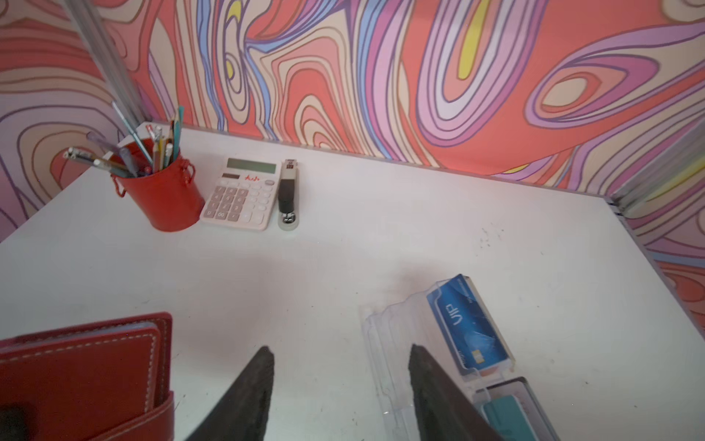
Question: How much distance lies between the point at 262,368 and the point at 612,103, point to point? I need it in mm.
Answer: It's about 712 mm.

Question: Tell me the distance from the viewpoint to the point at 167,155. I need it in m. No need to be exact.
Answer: 0.33 m, roughly.

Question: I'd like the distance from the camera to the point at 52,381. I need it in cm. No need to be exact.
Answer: Its depth is about 10 cm.

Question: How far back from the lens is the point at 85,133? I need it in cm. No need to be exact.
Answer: 54 cm or so.

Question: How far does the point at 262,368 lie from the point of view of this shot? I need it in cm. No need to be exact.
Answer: Maybe 8 cm.

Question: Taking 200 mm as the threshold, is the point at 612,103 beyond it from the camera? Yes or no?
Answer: Yes

